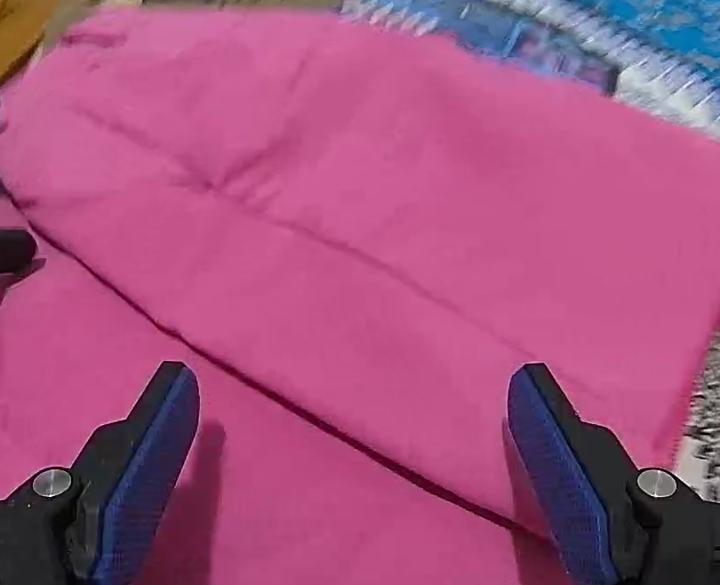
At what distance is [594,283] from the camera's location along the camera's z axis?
16.6cm

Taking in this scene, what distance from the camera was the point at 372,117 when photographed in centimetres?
20.2

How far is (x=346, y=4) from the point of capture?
310 millimetres

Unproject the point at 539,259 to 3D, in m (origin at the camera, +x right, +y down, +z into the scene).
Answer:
(0.058, -0.010, 0.171)

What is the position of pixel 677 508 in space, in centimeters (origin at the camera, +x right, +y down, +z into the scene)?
(4.7, 3.3, 6.8)

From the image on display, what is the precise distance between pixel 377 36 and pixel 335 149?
61 mm

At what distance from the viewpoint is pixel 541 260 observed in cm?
17.1

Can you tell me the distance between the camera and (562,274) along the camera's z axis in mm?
168

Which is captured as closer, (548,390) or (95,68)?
(548,390)

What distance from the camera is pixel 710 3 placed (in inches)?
15.11

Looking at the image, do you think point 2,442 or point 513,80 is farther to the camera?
point 513,80

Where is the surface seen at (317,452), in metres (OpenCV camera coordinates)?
(-0.011, 0.041, 0.135)

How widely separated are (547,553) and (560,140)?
0.144 m

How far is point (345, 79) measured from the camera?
20.4 centimetres

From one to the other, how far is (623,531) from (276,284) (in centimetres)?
11.8

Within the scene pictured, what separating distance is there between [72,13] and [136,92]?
1.246 feet

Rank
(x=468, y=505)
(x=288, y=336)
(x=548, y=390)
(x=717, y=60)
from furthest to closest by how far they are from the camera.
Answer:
1. (x=717, y=60)
2. (x=288, y=336)
3. (x=468, y=505)
4. (x=548, y=390)

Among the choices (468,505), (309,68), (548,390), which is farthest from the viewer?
(309,68)

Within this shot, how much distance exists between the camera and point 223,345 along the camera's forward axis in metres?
0.148

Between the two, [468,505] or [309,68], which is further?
[309,68]

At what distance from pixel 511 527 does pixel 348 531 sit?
0.130ft

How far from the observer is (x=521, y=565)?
11.8 centimetres

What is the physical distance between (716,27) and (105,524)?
1.695 ft
